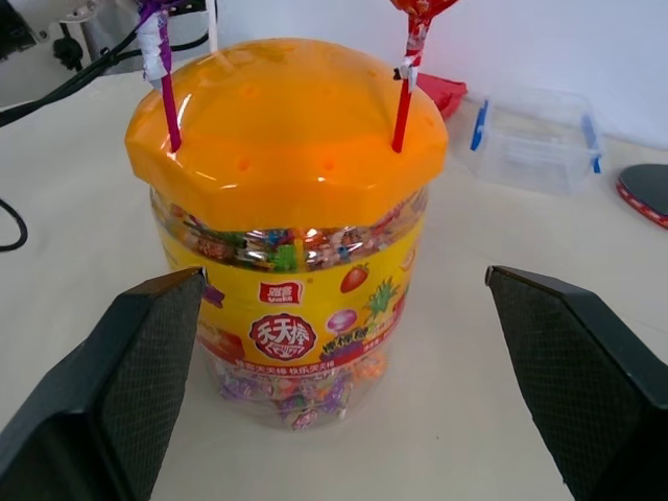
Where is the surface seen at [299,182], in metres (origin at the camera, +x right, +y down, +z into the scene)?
(-0.008, -0.021, 0.132)

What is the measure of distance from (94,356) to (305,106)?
0.109m

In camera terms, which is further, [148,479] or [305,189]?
[305,189]

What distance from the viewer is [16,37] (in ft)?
0.938

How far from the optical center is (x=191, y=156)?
13.8 cm

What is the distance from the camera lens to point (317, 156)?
13.4 centimetres

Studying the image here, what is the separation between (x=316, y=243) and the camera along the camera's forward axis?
0.153 metres

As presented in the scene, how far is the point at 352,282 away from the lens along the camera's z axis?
0.168 metres

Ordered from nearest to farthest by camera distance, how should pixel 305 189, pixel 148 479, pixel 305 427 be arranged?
1. pixel 148 479
2. pixel 305 189
3. pixel 305 427

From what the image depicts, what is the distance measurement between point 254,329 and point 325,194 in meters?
0.076

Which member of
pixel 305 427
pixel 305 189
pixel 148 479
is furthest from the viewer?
pixel 305 427

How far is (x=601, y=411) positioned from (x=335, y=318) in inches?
4.81

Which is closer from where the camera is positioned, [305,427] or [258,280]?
[258,280]

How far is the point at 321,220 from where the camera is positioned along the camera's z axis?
138 millimetres

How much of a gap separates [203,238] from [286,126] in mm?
54

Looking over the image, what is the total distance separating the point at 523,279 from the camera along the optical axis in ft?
0.287

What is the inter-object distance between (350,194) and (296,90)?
0.047 meters

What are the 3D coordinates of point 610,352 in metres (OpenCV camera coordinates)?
(0.044, 0.016, 0.062)

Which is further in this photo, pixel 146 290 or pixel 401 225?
pixel 401 225

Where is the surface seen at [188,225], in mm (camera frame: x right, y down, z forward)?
(-53, -8, 161)

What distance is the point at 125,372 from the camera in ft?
0.201

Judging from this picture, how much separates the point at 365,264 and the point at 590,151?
408 mm

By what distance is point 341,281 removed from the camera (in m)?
0.165
